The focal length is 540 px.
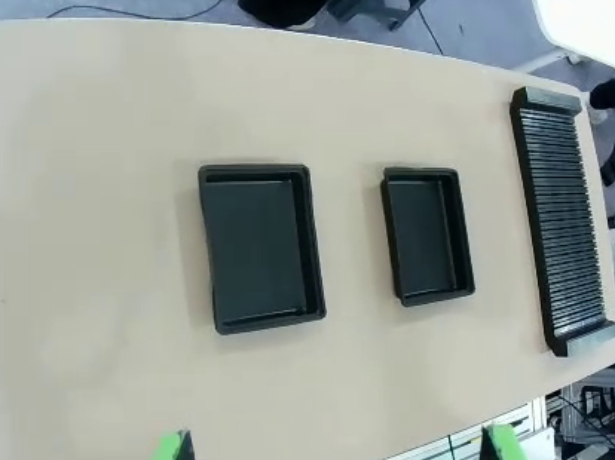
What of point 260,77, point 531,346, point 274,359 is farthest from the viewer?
point 531,346

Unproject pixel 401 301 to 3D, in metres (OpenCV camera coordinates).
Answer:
(0.124, 0.094, 0.693)

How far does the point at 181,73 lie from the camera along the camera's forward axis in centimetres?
62.6

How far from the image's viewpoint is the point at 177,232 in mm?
598

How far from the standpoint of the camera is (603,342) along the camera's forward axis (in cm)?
95.7

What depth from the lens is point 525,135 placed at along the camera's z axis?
881 mm

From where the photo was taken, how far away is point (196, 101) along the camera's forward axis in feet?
2.072

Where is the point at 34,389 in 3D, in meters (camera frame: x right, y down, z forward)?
(-0.290, 0.161, 0.496)

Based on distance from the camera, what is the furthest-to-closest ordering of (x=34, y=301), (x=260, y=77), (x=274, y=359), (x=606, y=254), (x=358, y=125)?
(x=606, y=254), (x=358, y=125), (x=260, y=77), (x=274, y=359), (x=34, y=301)

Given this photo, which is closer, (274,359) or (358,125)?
(274,359)

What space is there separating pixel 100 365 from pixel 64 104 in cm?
29.2

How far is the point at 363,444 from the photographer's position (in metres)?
0.669

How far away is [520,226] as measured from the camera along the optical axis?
871mm

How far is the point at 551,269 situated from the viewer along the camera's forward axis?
86.6 centimetres

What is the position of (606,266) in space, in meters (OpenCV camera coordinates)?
(0.618, 0.066, 0.986)

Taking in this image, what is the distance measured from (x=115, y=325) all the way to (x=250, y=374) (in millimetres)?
169

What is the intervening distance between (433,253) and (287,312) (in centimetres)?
25.3

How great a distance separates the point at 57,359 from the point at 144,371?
0.324 feet

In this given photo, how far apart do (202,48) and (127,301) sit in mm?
325

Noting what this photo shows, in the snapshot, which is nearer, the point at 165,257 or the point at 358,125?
the point at 165,257

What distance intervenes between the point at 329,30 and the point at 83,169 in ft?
4.977

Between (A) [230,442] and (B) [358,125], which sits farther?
(B) [358,125]

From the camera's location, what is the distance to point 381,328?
70.7 centimetres
